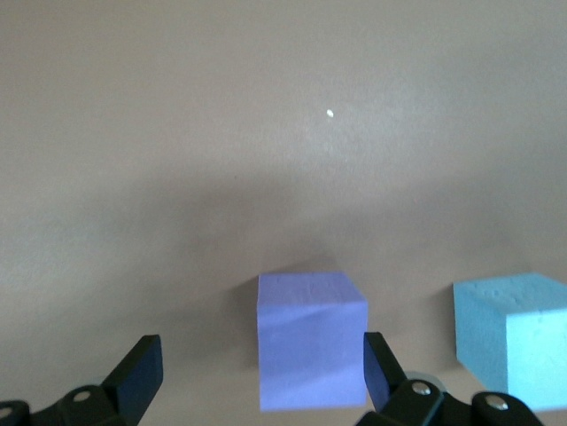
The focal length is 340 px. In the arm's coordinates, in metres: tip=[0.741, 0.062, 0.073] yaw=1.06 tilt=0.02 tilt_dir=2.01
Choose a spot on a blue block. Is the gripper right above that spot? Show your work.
Blue block: at (312, 314)
Spot straight below the gripper: (264, 323)
Offset right in the picture ≈ 0.025 m
Offset up in the picture ≈ 0.004 m
Picture right, in the arm's axes = (cos(yaw), sin(yaw)) = (cos(1.06), sin(1.06)) = (0.489, 0.872)
Picture up, in the arm's axes = (-sin(yaw), cos(yaw)) = (-0.872, 0.489)
Move = offset right * picture right + offset up * picture up = 0.025 * (0.489, 0.872) + 0.004 * (-0.872, 0.489) = (0.009, 0.024) m
Target = tip + move = (0.741, 0.062) + (0.009, 0.024) = (0.750, 0.086) m
Length of the move = sqrt(0.009^2 + 0.024^2) = 0.026 m
Lined up (within 0.02 m)? 0.026 >= 0.02, so no
